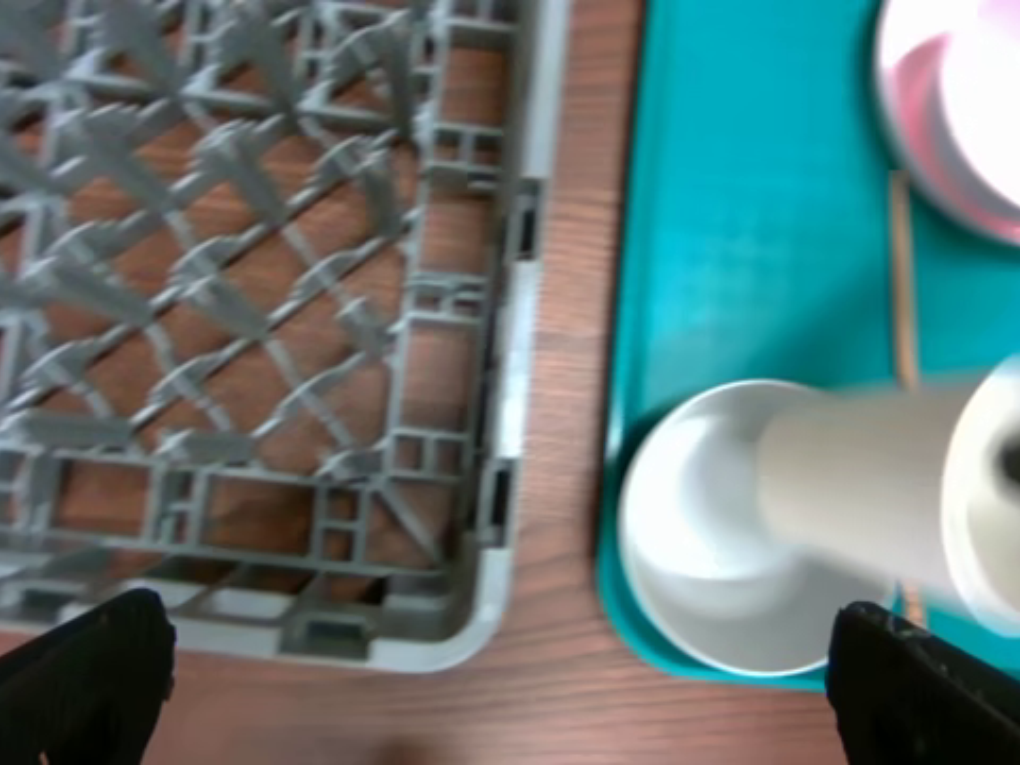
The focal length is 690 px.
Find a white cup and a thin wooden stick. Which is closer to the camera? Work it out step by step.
White cup: at (887, 491), depth ≈ 21.7 cm
Thin wooden stick: at (899, 211), depth ≈ 34.4 cm
Comparison: 21.7 < 34.4
Closer: white cup
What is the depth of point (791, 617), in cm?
30.3
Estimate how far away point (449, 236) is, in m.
0.33
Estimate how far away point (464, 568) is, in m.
0.25
